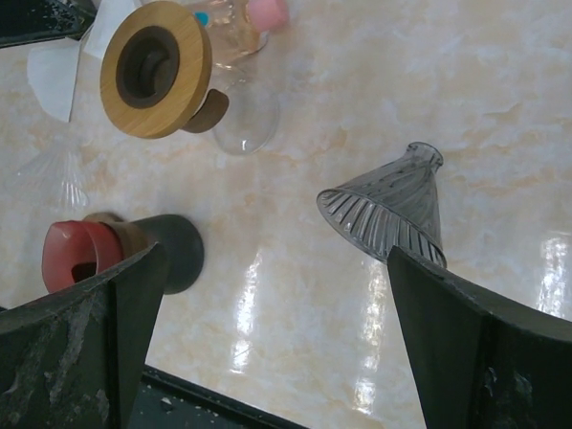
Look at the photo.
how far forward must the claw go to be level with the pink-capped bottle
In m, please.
0.287
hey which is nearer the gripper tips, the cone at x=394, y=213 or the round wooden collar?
cone
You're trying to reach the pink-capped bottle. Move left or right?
left
